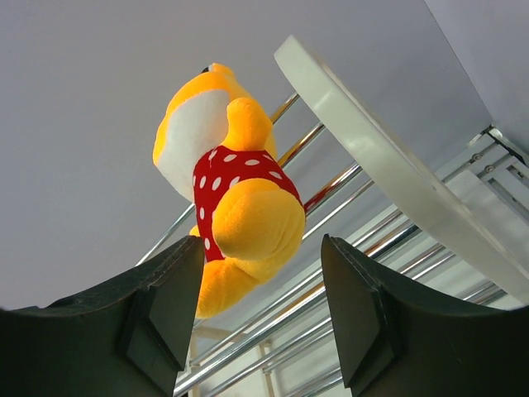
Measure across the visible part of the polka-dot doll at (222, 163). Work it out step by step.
Real size: about 14.7 cm
Edges: (198, 75), (256, 284)
Size in the image = sqrt((256 - 198)^2 + (284 - 75)^2) = 217 px
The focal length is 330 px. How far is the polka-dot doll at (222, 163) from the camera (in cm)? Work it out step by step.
Distance = focal length * real size / size in the image = 330 * 14.7 / 217 = 22.4 cm
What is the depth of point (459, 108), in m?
0.473
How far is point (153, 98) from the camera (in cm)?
36.0
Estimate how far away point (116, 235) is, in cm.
49.2
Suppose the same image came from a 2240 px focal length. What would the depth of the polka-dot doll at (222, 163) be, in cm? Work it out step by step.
Distance = focal length * real size / size in the image = 2240 * 14.7 / 217 = 151.7 cm
